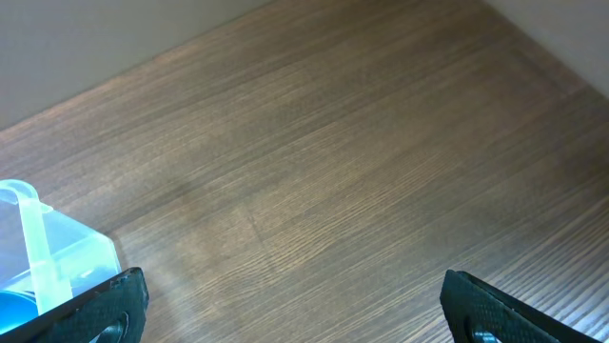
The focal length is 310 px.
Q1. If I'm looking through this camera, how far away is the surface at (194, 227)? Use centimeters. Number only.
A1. 37.0

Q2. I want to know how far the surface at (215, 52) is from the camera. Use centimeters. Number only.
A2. 47.7

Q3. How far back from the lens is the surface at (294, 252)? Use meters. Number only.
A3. 0.353

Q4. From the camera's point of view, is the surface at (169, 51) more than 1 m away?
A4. No.

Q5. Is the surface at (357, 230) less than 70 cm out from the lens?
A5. Yes.

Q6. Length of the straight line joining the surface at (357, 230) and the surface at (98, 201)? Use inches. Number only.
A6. 12.8

